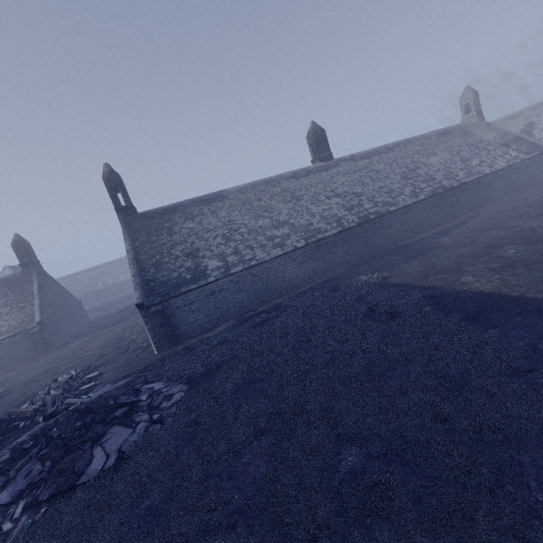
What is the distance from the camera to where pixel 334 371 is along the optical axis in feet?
27.7

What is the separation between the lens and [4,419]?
1259 centimetres

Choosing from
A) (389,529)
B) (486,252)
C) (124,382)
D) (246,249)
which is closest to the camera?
(389,529)

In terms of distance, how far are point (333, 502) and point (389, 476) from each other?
1.08 meters

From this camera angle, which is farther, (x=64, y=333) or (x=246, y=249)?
(x=64, y=333)

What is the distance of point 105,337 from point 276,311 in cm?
1861

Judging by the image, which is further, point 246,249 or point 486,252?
point 246,249

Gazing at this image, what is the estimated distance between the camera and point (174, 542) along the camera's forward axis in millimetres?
4977

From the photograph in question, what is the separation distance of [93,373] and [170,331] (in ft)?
16.2

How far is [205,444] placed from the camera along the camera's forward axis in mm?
7148

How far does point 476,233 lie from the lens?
18.5m

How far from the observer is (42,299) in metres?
29.7

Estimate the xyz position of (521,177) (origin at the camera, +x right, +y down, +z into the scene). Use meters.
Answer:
(26.11, -9.80, 28.38)

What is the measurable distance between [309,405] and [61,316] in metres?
36.7

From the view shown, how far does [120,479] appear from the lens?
6.87m

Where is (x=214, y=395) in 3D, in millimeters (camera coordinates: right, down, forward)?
(-2002, 4346, 9492)

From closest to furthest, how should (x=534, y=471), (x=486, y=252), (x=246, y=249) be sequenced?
1. (x=534, y=471)
2. (x=486, y=252)
3. (x=246, y=249)

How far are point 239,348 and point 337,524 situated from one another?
313 inches

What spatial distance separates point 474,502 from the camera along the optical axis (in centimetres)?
404

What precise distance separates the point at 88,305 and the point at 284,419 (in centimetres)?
7570

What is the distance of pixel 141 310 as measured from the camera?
618 inches

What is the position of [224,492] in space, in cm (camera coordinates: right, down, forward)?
(-98, 460, 564)

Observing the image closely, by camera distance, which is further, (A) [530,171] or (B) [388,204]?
(A) [530,171]
